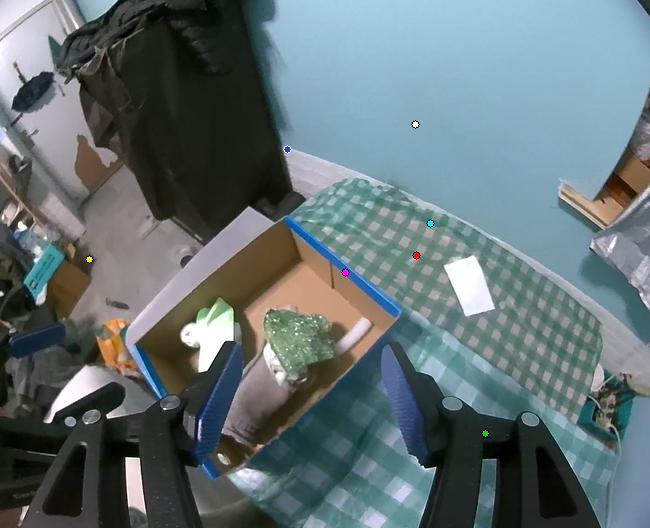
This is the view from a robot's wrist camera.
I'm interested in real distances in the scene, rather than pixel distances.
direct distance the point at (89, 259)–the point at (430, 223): 85.0 in
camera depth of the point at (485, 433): 2.6 in
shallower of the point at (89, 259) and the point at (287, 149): The point at (287, 149)
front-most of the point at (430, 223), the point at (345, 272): The point at (345, 272)
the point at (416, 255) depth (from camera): 35.1 in
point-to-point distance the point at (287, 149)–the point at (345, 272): 36.9 in
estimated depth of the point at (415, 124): 28.0 in
